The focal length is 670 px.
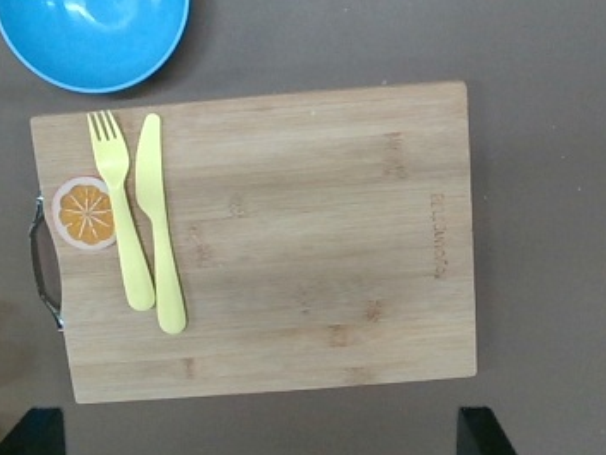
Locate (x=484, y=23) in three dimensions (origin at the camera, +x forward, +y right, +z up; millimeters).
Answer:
(486, 136, 153)

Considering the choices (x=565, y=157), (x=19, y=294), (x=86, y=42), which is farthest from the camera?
(x=19, y=294)

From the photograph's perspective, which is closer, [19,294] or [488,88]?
[488,88]

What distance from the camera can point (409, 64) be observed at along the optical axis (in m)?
0.494

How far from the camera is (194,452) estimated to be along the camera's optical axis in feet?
1.907

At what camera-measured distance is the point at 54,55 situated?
0.460 m

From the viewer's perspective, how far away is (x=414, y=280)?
525mm

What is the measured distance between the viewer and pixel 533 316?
21.52 inches

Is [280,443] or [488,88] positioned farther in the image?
[280,443]

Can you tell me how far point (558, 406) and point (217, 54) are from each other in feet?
1.316

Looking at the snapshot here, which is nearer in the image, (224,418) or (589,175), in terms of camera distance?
(589,175)

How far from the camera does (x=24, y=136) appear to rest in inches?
20.14

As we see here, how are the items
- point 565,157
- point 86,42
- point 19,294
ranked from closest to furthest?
point 86,42 → point 565,157 → point 19,294

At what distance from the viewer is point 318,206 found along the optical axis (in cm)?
51.1

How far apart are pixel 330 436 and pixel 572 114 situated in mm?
328

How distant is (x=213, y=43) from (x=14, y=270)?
0.244 m

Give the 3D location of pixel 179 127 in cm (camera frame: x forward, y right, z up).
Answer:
(49.5, -9.3, 7.5)

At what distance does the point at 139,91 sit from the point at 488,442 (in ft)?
1.399

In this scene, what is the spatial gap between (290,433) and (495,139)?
29.5cm

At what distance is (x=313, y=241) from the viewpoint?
51.8 cm

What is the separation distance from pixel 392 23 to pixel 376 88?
5.0 cm

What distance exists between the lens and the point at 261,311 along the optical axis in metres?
0.534

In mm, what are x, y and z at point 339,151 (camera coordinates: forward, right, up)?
(499, 27, 57)
